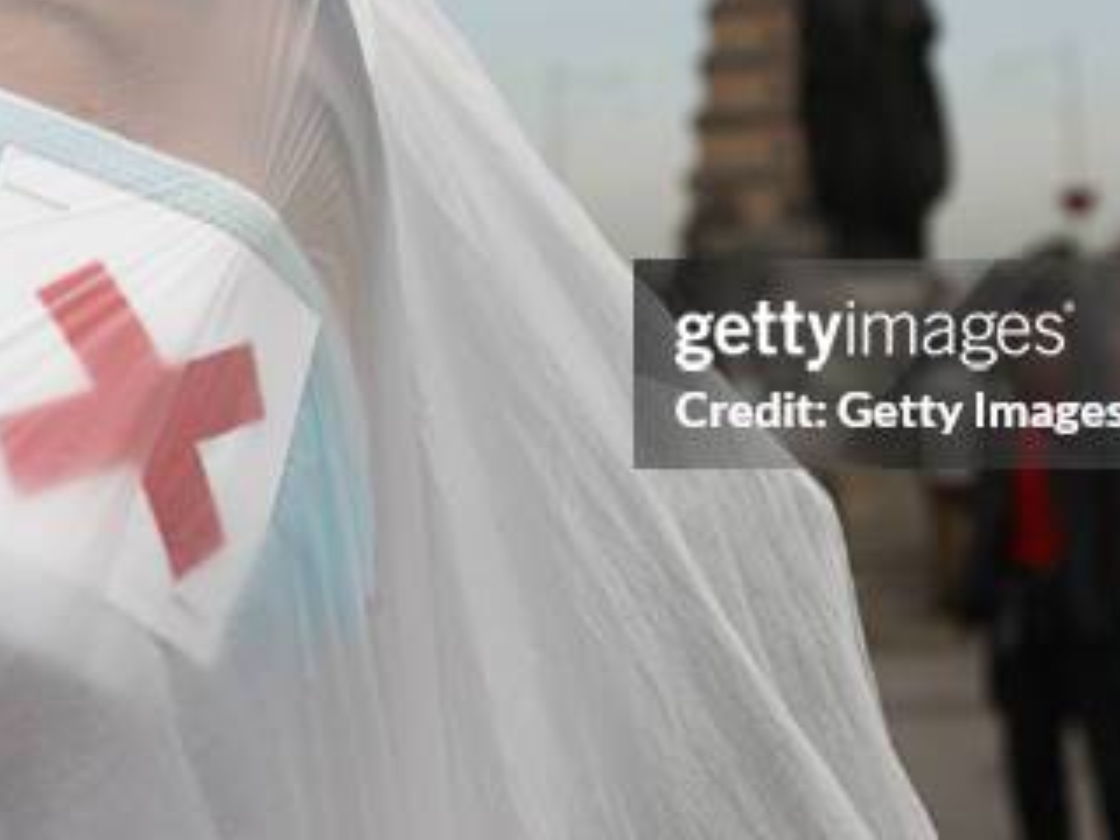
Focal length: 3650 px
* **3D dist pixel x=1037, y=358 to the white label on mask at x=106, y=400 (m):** 0.235
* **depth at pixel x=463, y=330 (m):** 0.803
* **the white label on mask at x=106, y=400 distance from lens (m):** 0.725
